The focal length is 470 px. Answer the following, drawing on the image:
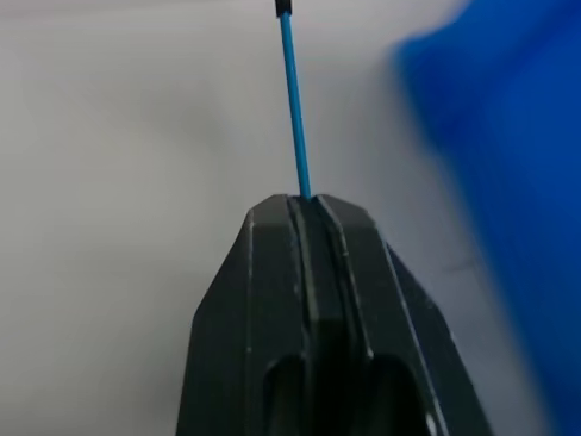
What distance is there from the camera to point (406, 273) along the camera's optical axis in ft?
0.216

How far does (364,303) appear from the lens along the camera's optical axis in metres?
0.061

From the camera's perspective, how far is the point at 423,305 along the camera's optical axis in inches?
2.46

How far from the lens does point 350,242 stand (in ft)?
0.224

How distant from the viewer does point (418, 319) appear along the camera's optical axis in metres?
0.061

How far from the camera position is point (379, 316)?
0.197ft

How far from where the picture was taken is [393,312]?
61 mm

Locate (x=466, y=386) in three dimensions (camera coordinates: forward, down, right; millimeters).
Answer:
(57, 20, 21)

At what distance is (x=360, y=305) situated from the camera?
2.39 inches

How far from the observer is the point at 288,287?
6.3 centimetres
